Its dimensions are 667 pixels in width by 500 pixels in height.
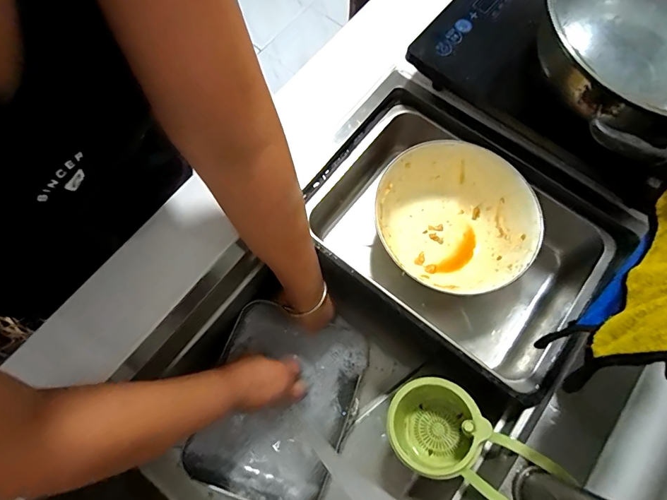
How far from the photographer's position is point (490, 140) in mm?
522

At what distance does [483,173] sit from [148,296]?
45.4cm

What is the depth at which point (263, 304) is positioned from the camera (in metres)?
0.591

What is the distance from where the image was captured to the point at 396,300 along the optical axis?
0.466 meters

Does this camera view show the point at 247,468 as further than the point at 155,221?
Yes

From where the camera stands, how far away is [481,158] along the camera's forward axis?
0.532 m

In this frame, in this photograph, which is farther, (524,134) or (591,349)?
(524,134)

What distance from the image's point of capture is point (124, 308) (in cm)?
45.2

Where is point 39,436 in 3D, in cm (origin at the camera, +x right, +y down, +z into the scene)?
(-19.7, 12.5, 26.4)

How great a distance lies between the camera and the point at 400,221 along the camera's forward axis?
1.902 ft

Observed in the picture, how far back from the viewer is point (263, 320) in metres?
0.597

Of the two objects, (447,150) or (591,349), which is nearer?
(591,349)

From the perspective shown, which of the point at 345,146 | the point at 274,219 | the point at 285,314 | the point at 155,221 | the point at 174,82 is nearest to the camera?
the point at 174,82

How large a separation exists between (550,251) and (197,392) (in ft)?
1.649

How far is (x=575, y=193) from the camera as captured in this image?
51.2 centimetres

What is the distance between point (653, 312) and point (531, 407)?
21.5 cm

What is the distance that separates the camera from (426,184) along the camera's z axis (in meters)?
0.585

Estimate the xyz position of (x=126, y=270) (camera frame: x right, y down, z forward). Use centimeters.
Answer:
(-24.3, 2.4, 46.3)

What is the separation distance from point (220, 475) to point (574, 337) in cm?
48.4

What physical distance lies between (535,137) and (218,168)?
372 mm

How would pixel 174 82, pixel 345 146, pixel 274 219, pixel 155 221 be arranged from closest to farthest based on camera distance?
pixel 174 82 → pixel 274 219 → pixel 155 221 → pixel 345 146

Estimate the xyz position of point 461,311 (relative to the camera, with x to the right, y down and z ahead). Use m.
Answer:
(0.175, 0.085, 0.551)

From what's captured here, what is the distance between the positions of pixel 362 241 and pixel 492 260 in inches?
7.00
